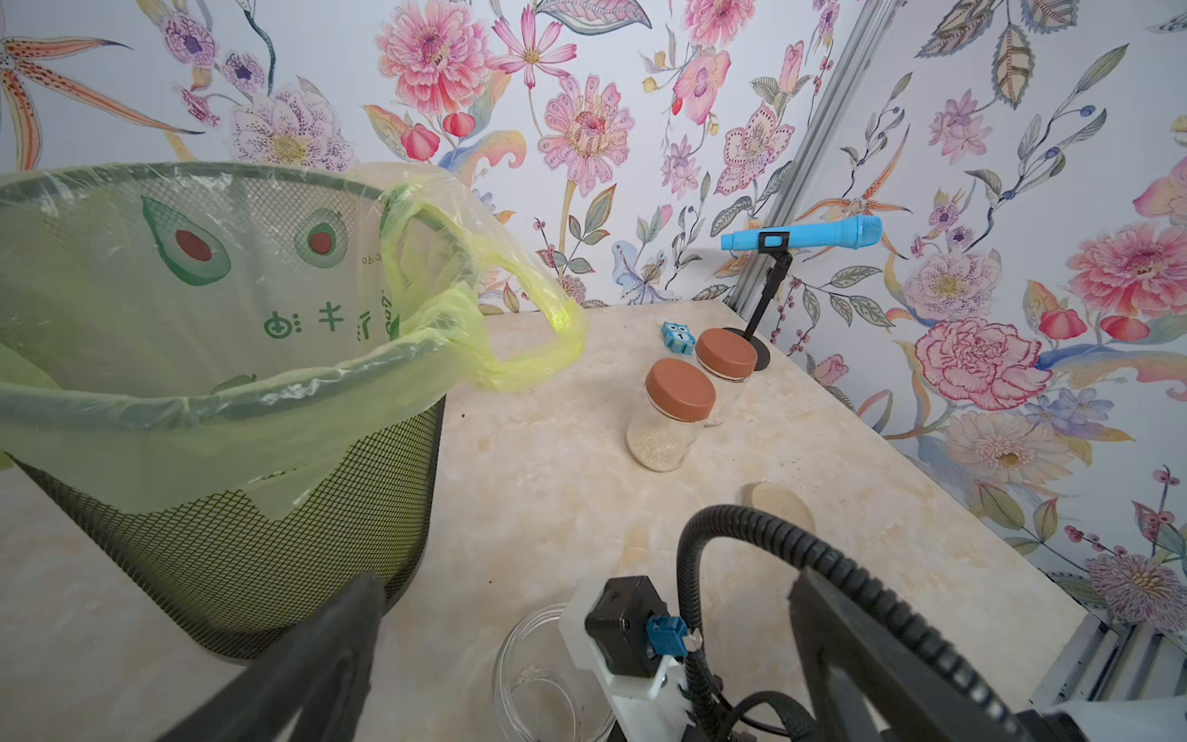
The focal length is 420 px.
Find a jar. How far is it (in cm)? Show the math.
Pixel: (677, 395)
Opposite edges: (649, 468), (690, 364)
Span in the image = √((690 − 649)² + (468 − 364)²) = 112 px
Physical span ≈ 13.1 cm
Depth = focal length × physical span / span in the image = 420 × 13.1 / 112 = 49.1 cm
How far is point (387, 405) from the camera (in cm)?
19.8
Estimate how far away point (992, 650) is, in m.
0.45
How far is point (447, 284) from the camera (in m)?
0.26
